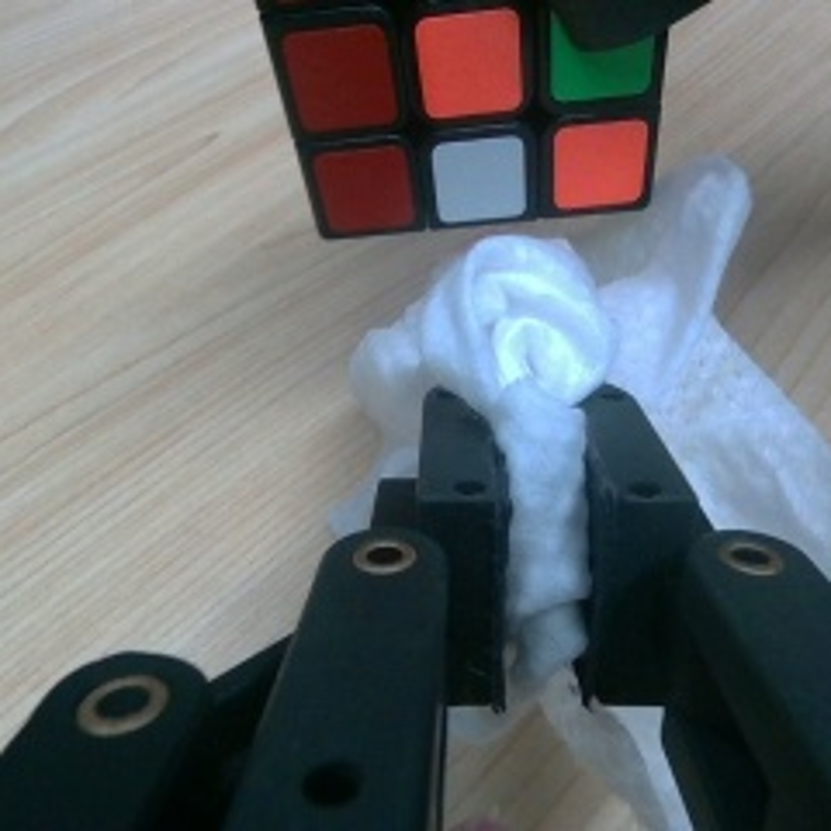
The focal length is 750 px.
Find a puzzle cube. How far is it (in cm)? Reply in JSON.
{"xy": [472, 122], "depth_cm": 11.2}
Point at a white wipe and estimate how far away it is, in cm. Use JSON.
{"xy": [517, 337], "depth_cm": 9.8}
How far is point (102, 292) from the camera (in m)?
0.20
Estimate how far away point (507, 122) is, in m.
0.11
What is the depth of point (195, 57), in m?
0.28
